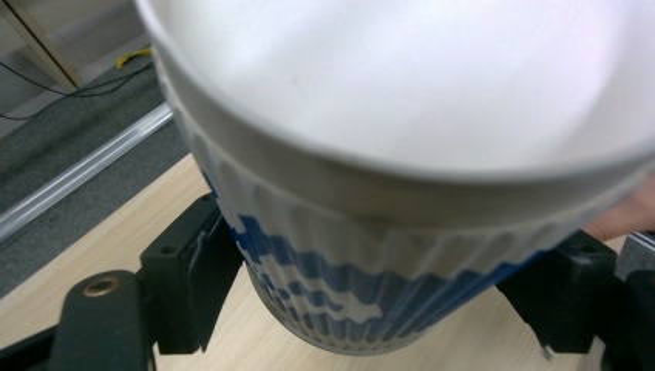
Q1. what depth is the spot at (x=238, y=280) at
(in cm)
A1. Its depth is about 44 centimetres.

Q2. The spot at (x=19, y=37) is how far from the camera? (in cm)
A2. 121 centimetres from the camera.

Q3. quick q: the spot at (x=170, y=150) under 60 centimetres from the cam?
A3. no

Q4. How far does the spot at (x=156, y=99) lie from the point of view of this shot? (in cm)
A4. Roughly 142 centimetres.

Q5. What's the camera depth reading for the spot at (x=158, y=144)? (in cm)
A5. Somewhere near 132 centimetres.

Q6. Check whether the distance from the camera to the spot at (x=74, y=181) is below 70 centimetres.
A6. no

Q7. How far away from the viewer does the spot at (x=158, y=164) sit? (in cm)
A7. It's roughly 127 centimetres from the lens.

